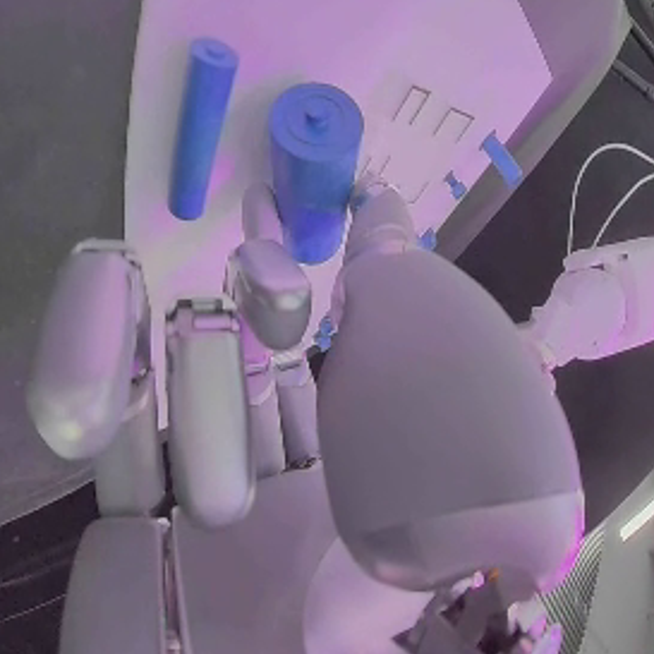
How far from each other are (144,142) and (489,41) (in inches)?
7.88

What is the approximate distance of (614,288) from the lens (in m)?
0.300

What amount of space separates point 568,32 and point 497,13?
0.570 feet

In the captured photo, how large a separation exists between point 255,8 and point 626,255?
48.2cm

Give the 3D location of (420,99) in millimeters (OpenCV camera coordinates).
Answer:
(48, -93, 143)

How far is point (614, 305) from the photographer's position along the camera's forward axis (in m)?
0.299

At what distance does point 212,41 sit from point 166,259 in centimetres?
8.6

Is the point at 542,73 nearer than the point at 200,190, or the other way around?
the point at 200,190

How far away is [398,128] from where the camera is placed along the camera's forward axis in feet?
0.507

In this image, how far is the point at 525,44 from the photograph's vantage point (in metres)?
0.179

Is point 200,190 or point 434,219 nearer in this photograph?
point 200,190

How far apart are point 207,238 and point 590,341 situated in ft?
1.389

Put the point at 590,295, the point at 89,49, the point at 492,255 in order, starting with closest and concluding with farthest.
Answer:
the point at 89,49
the point at 590,295
the point at 492,255

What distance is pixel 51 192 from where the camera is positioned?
0.267 feet

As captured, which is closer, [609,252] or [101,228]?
[101,228]

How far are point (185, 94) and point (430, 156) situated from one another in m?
0.167

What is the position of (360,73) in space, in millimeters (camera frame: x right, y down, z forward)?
(14, -88, 121)

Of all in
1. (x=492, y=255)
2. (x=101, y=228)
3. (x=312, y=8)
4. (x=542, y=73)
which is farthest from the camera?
(x=492, y=255)

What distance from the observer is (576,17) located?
0.190 meters

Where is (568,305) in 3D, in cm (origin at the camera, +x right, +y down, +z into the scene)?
(29.8, -1.3, 33.1)

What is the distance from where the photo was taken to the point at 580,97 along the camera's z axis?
1.378 ft

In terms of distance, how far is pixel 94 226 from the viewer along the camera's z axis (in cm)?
10.4

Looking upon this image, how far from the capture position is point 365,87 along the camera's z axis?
128 mm
